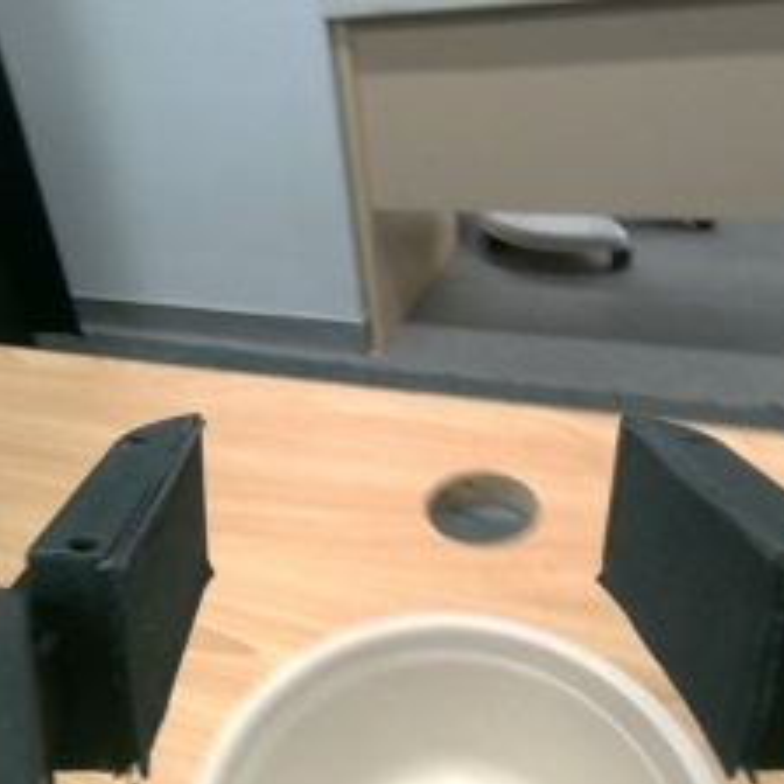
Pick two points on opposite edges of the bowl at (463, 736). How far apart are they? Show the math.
Actual size ~ 12.0 cm
Edges: (225, 726), (680, 726)
Size in pixels = 680 - 225 = 455 px
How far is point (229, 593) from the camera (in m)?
0.314
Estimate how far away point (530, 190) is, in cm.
136.7
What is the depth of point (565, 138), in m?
1.290
